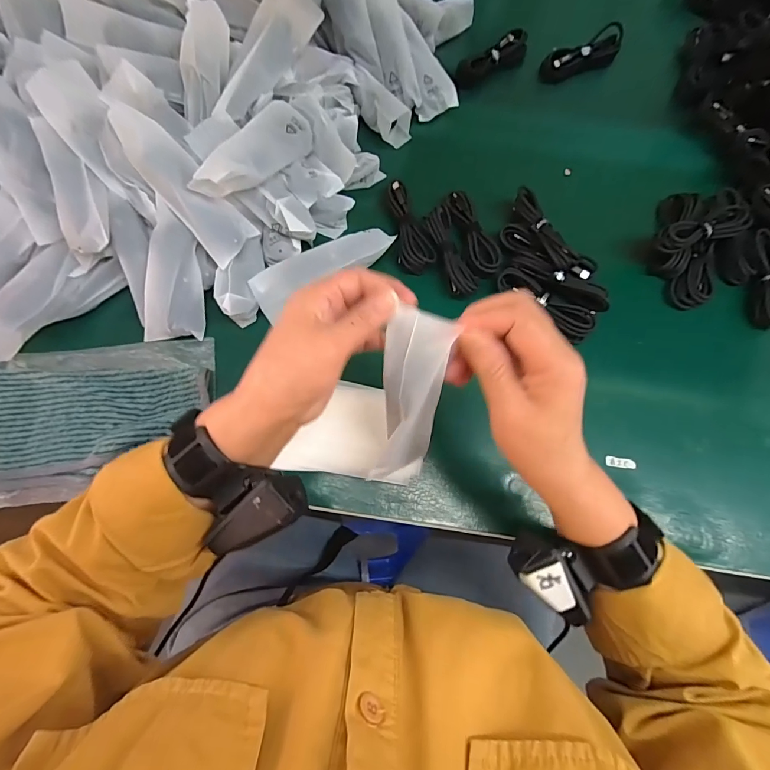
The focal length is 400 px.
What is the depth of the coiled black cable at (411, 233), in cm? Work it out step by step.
Edge pixels: (389, 184), (428, 268)
Actual size ≈ 10.4 cm
Size in pixels = √((428 - 389)² + (268 - 184)²) = 93 px
Distance from the camera = focal length · actual size / size in pixels = 400 · 10.4 / 93 = 44.7 cm
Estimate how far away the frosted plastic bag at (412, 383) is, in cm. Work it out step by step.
Edge pixels: (426, 311), (381, 481)
Actual size ≈ 12.3 cm
Size in pixels = √((426 - 381)² + (481 - 311)²) = 176 px
Distance from the camera = focal length · actual size / size in pixels = 400 · 12.3 / 176 = 28.0 cm
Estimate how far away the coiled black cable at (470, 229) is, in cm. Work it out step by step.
Edge pixels: (446, 197), (495, 275)
Actual size ≈ 10.2 cm
Size in pixels = √((495 - 446)² + (275 - 197)²) = 92 px
Distance from the camera = focal length · actual size / size in pixels = 400 · 10.2 / 92 = 44.3 cm
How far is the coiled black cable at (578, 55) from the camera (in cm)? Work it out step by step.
Edge pixels: (538, 78), (622, 37)
Actual size ≈ 12.4 cm
Size in pixels = √((622 - 538)² + (78 - 37)²) = 93 px
Distance from the camera = focal length · actual size / size in pixels = 400 · 12.4 / 93 = 53.3 cm
